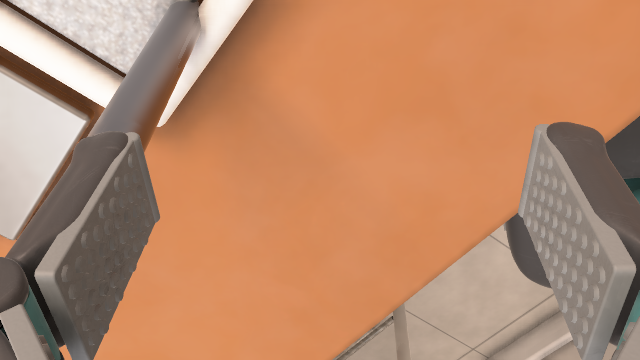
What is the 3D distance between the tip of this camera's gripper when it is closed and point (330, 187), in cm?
17.9

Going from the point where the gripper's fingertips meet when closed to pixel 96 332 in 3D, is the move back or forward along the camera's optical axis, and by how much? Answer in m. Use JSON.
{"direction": "back", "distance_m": 0.023}

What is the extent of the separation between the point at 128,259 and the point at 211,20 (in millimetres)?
142

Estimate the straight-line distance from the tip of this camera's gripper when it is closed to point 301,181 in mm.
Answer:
177

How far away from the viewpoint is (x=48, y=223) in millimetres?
108

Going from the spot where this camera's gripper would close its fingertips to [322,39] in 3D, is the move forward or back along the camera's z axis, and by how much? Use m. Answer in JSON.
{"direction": "forward", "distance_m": 0.131}

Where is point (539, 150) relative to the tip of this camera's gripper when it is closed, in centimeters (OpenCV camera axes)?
(4.4, -0.6, -0.8)

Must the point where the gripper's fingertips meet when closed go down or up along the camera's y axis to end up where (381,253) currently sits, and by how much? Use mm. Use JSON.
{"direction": "down", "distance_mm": 41}

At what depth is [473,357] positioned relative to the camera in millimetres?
1595

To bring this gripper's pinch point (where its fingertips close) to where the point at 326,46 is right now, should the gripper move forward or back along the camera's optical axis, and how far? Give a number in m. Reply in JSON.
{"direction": "forward", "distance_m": 0.133}

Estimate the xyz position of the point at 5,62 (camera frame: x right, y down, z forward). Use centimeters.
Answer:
(-14.2, -5.3, 27.2)

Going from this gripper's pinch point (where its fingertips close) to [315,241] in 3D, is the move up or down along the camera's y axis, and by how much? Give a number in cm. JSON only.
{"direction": "down", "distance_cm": 3.4}

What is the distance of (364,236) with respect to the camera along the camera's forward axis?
335 mm

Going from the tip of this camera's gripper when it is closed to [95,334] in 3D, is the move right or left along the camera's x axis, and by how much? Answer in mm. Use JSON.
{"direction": "left", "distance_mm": 45}

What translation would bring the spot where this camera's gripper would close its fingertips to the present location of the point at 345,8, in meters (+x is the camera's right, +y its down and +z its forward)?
(0.008, -0.074, 0.122)

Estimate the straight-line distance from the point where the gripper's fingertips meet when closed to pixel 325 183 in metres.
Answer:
0.177

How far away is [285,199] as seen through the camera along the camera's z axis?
32.1 cm

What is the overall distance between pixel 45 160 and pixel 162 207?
63 mm

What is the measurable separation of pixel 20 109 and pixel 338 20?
15.3 centimetres

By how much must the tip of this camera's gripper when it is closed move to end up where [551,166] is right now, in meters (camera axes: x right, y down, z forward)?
(0.043, -0.003, -0.015)
